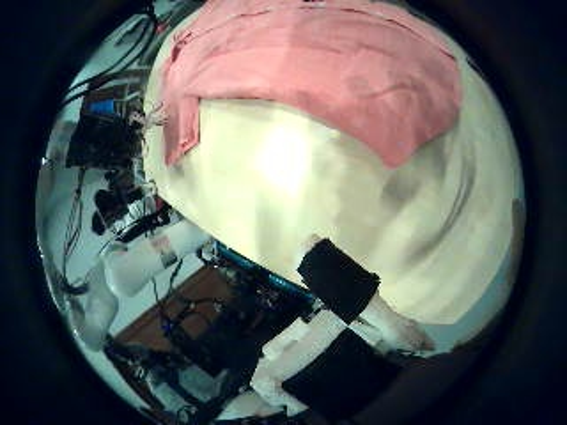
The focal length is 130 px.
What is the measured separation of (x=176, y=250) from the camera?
276 mm

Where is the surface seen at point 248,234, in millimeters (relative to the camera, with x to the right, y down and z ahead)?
(-51, 44, 225)

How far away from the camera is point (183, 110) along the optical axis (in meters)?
0.169

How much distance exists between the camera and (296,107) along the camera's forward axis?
0.105 metres

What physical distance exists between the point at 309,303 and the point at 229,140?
0.385 meters

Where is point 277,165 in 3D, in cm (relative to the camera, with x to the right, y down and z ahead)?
(-0.2, -5.2, 15.6)

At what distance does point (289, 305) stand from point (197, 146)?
0.454 meters

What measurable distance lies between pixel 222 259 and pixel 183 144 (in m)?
0.362

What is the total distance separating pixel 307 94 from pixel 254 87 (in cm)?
5.5

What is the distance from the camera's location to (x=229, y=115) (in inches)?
6.26

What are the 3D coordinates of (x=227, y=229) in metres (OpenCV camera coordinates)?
(-0.099, 0.040, 0.249)

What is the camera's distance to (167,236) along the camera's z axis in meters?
0.273

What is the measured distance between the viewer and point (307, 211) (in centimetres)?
16.0

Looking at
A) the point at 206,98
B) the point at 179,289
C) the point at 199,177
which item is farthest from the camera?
the point at 179,289

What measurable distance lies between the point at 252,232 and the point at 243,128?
159 millimetres

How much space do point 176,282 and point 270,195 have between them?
1777 millimetres

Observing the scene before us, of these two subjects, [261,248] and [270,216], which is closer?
[270,216]

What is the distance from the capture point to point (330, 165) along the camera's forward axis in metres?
0.130

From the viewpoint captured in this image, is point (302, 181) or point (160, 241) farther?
point (160, 241)

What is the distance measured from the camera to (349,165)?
0.395 feet

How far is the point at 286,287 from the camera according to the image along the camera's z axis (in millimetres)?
310

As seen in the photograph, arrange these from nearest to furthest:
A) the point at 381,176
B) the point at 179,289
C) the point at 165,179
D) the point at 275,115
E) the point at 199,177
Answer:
the point at 381,176 < the point at 275,115 < the point at 199,177 < the point at 165,179 < the point at 179,289

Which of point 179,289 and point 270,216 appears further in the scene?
point 179,289
